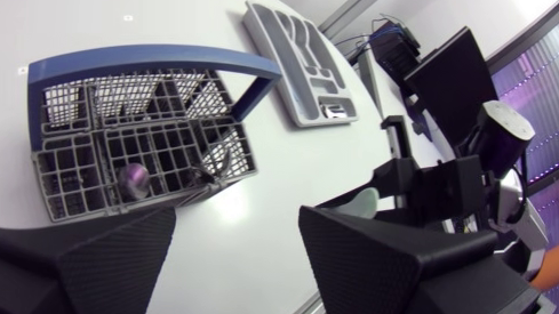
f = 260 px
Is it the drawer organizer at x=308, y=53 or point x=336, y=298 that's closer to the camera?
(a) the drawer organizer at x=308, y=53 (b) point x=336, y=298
(b)
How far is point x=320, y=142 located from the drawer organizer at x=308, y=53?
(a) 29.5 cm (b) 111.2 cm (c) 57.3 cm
(a)
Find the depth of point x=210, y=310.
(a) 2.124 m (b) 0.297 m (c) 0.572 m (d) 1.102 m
(b)
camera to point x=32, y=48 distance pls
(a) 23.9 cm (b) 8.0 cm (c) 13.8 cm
(a)
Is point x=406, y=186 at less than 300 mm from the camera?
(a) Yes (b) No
(a)
